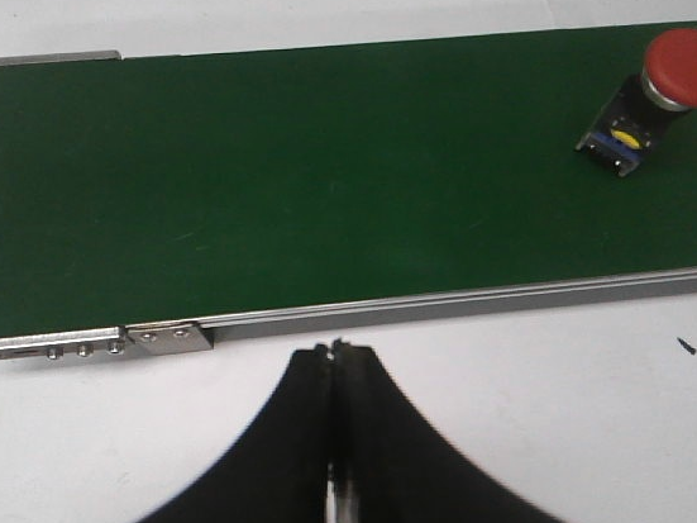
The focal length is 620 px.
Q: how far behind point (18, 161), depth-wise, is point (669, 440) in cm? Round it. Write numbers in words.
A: five centimetres
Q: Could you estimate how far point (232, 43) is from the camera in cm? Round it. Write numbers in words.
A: forty-two centimetres
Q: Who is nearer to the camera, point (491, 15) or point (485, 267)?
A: point (485, 267)
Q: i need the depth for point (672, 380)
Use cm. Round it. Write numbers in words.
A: thirty-eight centimetres
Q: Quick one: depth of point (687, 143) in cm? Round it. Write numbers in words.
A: thirty-five centimetres
